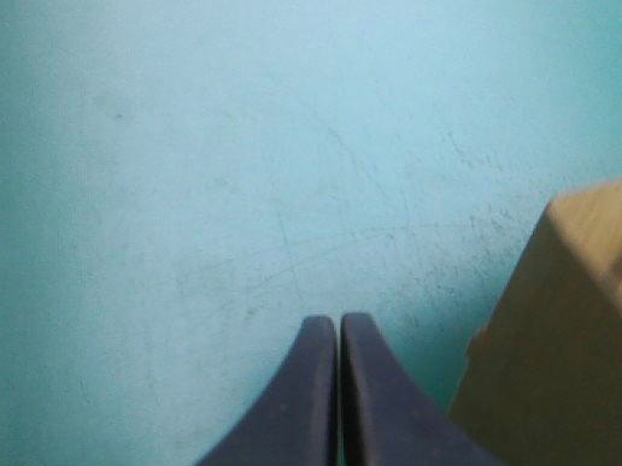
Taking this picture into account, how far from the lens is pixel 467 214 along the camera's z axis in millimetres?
434

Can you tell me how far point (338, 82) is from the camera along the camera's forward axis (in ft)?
1.436

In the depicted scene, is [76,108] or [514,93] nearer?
[76,108]

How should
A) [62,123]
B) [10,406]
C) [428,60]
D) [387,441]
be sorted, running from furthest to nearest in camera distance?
[428,60], [62,123], [10,406], [387,441]

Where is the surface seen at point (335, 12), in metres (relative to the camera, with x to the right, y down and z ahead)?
(0.020, -0.175, 0.465)

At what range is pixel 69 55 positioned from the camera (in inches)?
14.53

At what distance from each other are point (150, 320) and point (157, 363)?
0.023 m

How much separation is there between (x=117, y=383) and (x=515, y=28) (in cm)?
45.1

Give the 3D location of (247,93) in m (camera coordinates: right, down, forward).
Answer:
(-0.043, -0.096, 0.406)

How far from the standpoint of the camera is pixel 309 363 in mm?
96

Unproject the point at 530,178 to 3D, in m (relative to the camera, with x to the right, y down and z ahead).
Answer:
(0.176, -0.043, 0.471)

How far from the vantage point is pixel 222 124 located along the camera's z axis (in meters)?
0.389

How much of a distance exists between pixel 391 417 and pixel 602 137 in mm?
517

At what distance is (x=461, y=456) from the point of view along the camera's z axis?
7.1 cm

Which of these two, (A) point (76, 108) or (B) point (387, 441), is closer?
(B) point (387, 441)

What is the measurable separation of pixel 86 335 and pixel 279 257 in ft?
0.379

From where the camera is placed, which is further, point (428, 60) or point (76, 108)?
point (428, 60)

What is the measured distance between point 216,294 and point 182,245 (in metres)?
0.035

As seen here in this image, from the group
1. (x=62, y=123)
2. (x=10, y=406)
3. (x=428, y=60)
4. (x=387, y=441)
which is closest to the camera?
(x=387, y=441)

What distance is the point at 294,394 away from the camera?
0.087 meters

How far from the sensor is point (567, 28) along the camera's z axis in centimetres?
56.7

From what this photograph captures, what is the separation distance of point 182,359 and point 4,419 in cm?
8.4

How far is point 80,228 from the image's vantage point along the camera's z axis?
0.333m
